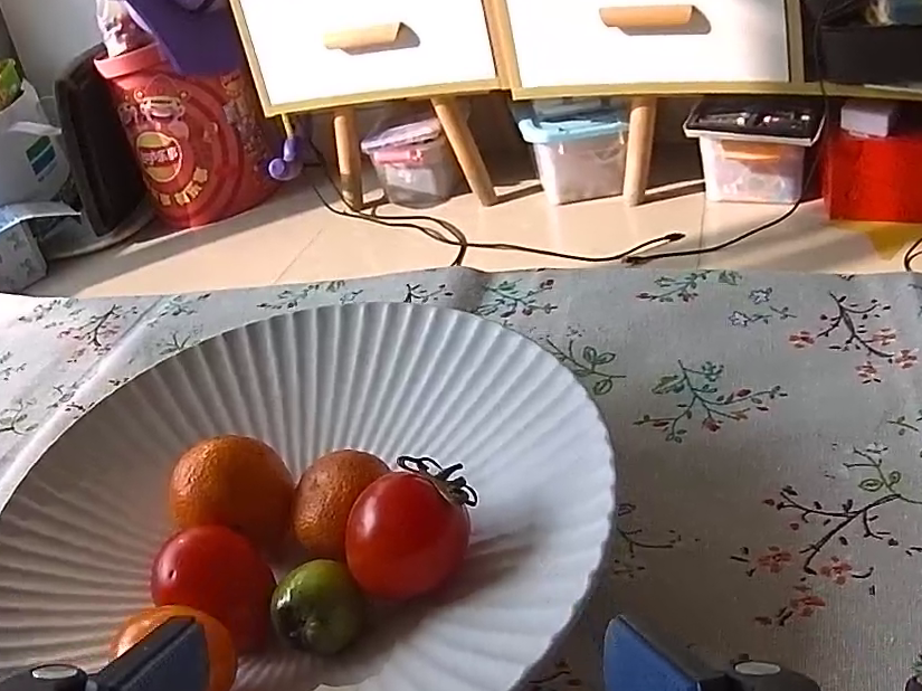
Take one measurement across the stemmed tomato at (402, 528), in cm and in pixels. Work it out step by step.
Actual span ≈ 3.3 cm
Opposite edges: (347, 519), (468, 539)
Span in pixels = √((468 − 347)² + (539 − 519)²) = 123 px
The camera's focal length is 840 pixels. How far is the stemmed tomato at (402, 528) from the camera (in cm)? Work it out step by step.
Distance = focal length × actual span ÷ span in pixels = 840 × 3.3 ÷ 123 = 22.5 cm
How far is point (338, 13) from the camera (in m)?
1.019
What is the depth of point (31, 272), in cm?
138.8
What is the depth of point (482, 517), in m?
0.247
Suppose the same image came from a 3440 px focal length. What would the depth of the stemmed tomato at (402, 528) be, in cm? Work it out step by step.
Distance = focal length × actual span ÷ span in pixels = 3440 × 3.3 ÷ 123 = 92.3 cm
